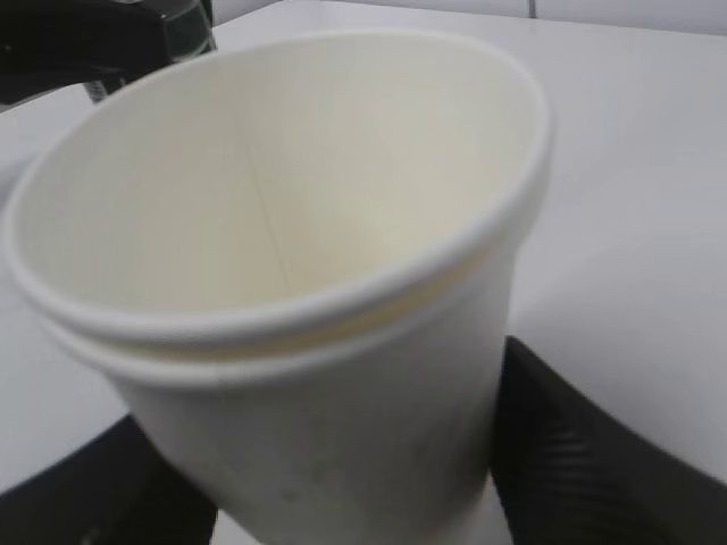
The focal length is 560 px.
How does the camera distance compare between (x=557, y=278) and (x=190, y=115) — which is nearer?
(x=190, y=115)

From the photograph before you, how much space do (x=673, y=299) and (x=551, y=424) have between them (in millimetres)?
128

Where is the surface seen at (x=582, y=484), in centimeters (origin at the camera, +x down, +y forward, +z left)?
(3.0, 7.3, -2.8)

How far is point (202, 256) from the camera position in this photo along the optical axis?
0.359ft

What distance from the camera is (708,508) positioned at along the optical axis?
0.205 ft

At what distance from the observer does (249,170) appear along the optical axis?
0.369 feet

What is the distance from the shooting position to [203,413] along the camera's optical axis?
0.06 m

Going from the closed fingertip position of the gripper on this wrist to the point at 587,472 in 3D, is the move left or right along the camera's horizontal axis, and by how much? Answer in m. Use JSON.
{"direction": "right", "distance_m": 0.030}

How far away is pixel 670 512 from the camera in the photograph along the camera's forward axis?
62 mm

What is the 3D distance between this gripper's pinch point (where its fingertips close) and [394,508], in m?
0.04

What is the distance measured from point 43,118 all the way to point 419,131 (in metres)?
0.59

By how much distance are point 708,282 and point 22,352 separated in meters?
0.28

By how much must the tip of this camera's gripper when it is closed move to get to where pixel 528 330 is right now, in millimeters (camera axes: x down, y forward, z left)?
(2, 70, -57)

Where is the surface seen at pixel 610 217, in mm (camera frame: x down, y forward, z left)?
(-14, 229, -100)

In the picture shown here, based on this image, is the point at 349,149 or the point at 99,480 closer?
the point at 99,480

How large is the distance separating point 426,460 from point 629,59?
33.9cm

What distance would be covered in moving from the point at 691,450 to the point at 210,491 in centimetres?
12.6

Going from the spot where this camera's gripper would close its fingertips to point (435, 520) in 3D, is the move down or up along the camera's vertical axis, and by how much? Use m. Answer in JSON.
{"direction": "down", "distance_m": 0.021}

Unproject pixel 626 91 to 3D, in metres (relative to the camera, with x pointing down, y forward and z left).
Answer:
(-0.090, 0.313, -0.145)

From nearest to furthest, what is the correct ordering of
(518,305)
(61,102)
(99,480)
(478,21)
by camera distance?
(99,480)
(518,305)
(478,21)
(61,102)

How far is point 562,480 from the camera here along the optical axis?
7.9 cm

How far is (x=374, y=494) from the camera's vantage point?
7.9 centimetres

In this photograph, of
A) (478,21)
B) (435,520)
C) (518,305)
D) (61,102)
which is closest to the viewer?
(435,520)

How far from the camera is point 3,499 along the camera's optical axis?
6.6 cm

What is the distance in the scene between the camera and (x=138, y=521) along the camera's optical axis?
6.8 centimetres

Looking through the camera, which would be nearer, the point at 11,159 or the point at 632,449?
the point at 632,449

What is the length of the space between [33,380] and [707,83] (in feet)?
1.17
